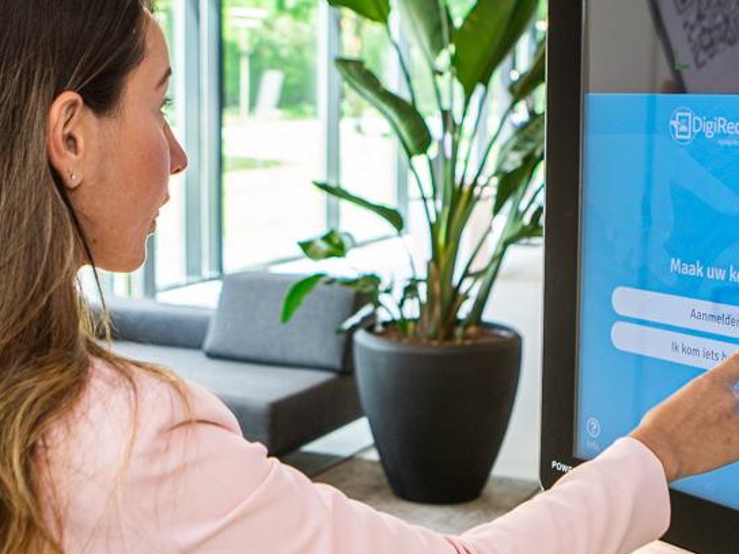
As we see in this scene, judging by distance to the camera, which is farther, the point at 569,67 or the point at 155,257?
the point at 155,257

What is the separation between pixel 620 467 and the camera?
108 centimetres

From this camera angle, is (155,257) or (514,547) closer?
(514,547)

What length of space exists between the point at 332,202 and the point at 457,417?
7.44 meters

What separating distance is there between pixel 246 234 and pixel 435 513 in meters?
5.95

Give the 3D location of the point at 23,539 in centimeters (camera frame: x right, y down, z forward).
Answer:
(-26, 20, 87)

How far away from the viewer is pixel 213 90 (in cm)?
871

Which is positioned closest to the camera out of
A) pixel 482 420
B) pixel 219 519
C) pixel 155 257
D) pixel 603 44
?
pixel 219 519

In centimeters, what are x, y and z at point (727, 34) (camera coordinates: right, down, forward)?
(44, -30, 128)

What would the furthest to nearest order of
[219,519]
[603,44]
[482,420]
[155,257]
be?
[155,257]
[482,420]
[603,44]
[219,519]

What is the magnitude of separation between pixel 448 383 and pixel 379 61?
27.6 ft

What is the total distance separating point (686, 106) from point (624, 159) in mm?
122

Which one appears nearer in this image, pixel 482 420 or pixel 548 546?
pixel 548 546

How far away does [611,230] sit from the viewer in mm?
1466

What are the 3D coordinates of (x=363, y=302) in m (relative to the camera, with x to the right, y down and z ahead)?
(-0.02, 0.10, 4.64)

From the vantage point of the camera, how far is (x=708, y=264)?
1341 mm

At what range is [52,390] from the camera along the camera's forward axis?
0.89 metres

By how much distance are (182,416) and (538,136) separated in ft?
9.57

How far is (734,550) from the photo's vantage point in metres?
1.36

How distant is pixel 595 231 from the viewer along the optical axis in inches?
58.6

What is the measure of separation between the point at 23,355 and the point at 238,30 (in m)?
8.56

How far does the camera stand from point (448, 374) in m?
3.84

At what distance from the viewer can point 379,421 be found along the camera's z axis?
13.2 ft
